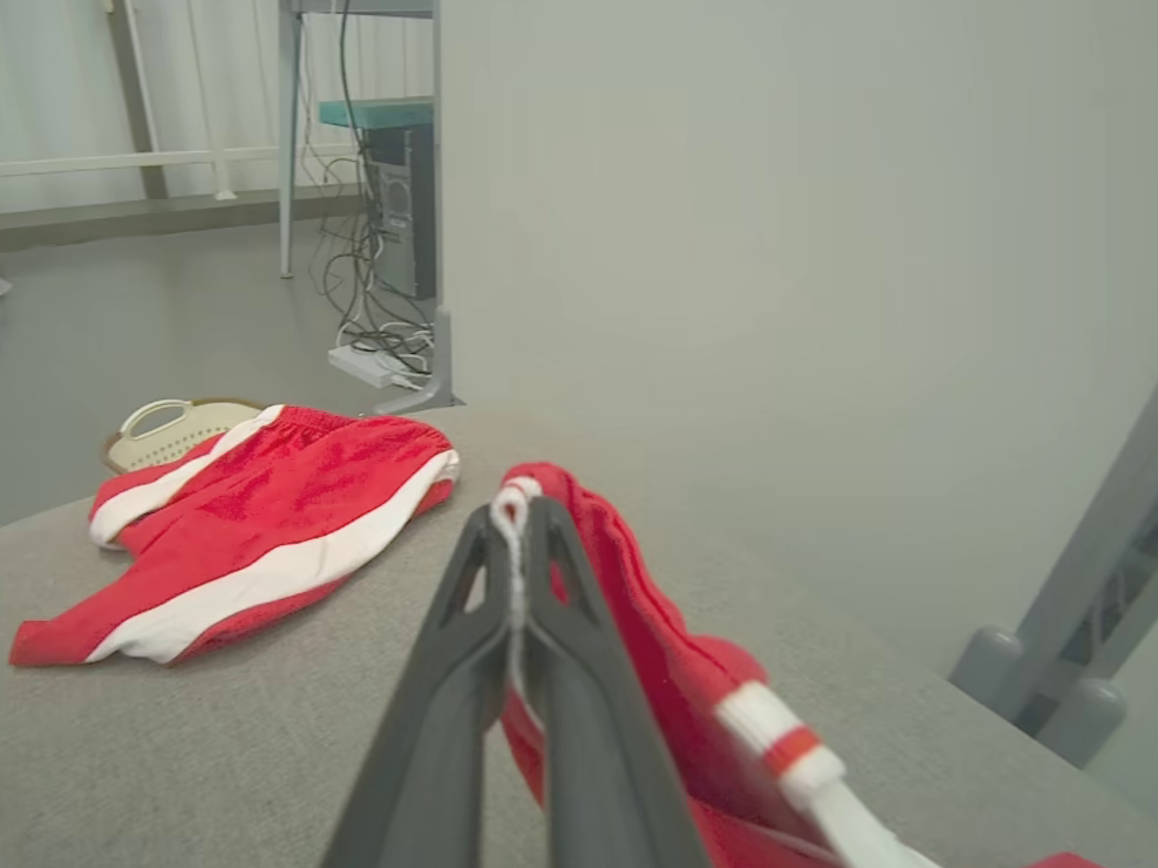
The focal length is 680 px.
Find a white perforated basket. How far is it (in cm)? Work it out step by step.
Position in the image: (169, 429)
Edges: (105, 459), (228, 398)
Span in the image = √((228 − 105)² + (459 − 398)²) = 137 px
True span ≈ 20.1 cm
Depth = focal length × true span / span in the image = 680 × 20.1 / 137 = 99.8 cm
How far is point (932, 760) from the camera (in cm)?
31.6
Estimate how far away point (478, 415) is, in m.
0.622
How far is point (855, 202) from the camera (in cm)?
57.4
